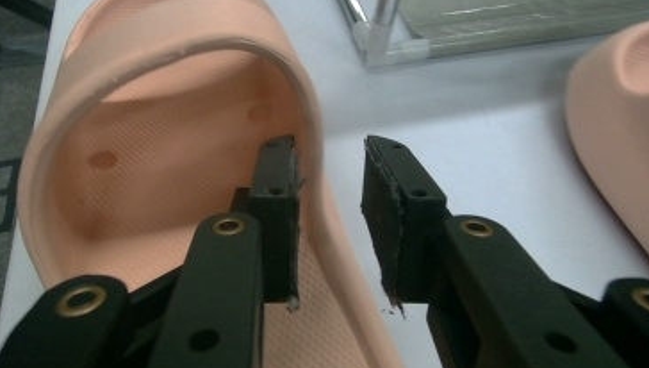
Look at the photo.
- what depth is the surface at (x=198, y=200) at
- ~6.1 inches
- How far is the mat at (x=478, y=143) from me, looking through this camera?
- ~7.5 inches
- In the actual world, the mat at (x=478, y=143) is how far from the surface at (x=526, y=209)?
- ~1.5 inches
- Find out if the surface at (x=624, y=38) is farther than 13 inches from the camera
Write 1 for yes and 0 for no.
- 0
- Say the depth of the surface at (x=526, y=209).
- ~6.8 inches
